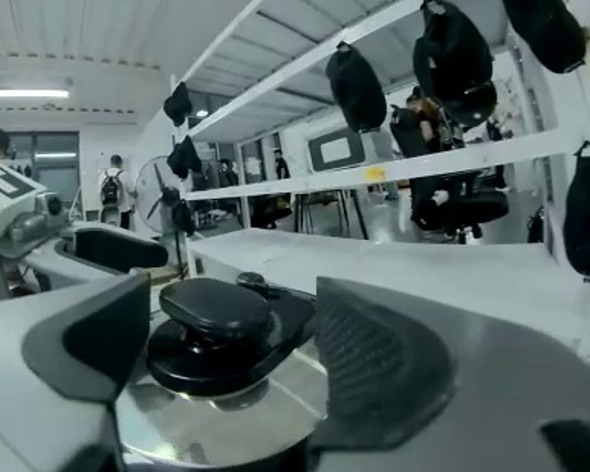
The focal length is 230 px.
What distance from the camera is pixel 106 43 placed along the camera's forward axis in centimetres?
137.3

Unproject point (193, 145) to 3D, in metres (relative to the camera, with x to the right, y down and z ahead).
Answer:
(-0.636, -0.559, 1.290)

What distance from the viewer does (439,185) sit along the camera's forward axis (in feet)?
4.844

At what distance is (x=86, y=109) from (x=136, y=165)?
1526mm

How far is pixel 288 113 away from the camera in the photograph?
128.1 cm

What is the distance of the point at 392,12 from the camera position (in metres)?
0.448

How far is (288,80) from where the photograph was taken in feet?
2.442

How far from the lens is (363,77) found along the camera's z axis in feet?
1.658

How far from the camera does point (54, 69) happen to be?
1263mm

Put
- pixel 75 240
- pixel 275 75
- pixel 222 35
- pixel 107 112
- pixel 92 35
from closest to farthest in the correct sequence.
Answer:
pixel 75 240
pixel 275 75
pixel 222 35
pixel 92 35
pixel 107 112

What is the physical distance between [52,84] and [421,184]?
14.621 feet

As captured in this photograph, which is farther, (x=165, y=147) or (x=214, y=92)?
(x=165, y=147)

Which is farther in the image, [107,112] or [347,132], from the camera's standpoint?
[107,112]

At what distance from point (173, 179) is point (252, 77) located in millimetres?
1302

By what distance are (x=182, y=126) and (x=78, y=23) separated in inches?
67.30

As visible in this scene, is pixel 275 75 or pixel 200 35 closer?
pixel 275 75

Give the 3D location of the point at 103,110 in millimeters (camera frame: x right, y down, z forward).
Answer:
(-3624, -2248, 2964)

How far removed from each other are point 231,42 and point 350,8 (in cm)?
67.4

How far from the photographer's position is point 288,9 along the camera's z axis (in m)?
0.773

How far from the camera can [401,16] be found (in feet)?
1.445

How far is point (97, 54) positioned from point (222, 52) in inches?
85.20

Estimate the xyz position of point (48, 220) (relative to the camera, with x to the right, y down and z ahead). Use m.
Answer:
(-0.216, 0.003, 0.136)

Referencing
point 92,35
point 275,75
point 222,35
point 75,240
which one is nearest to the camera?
point 75,240
